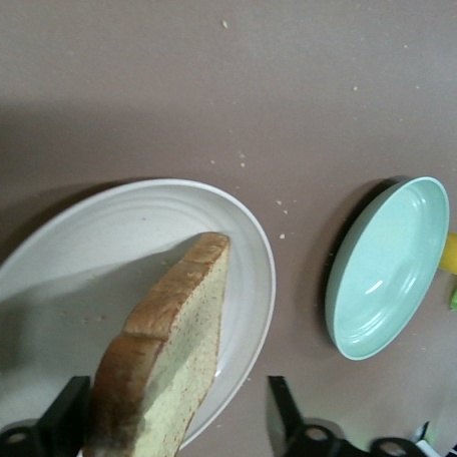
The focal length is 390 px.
In the eye-in-hand camera, the up/down gap between the gripper's aim and the bread slice at pixel (156, 370) is 2 cm up.
Along the gripper's pointing direction, the blue plate at pixel (388, 256) lies ahead of the fingertips by 26 cm.
The left/right gap between the gripper fingers and the blue plate at pixel (388, 256) measures 21 cm to the right.
From the hand camera's perspective, the blue plate at pixel (388, 256) is offset from the gripper centerline by 3 cm up.
